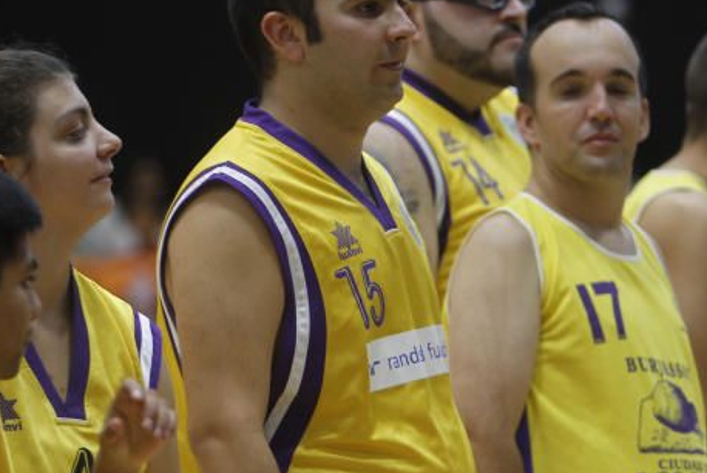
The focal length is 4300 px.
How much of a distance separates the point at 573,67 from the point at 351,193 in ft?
3.85

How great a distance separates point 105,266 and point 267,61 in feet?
63.2

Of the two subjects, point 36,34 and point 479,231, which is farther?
point 36,34

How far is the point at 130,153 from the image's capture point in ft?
105

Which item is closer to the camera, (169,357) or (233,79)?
(169,357)

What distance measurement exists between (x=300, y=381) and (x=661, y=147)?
22183mm

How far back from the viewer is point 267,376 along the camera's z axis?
613cm

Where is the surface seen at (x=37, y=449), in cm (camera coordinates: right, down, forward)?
(-41, 27, 552)

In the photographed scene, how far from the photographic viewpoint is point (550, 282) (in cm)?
722

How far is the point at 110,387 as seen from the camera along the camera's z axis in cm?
572

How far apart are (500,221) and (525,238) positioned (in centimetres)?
8

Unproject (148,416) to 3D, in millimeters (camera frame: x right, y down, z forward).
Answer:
(-224, 197, 4712)

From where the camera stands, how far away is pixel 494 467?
275 inches

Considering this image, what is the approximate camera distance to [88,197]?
5723 mm

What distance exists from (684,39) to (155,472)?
24.2m

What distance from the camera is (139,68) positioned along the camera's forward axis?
31.5 meters

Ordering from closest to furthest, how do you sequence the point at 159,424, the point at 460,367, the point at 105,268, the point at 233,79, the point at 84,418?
the point at 159,424
the point at 84,418
the point at 460,367
the point at 105,268
the point at 233,79

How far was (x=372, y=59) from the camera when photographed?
638cm

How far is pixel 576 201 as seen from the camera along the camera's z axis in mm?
7447

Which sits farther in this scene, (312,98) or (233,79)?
(233,79)

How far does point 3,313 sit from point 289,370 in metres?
1.48

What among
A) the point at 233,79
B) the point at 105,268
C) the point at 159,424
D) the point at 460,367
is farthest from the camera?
the point at 233,79

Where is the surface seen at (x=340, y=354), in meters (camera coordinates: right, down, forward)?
(-0.02, 0.17, 6.18)
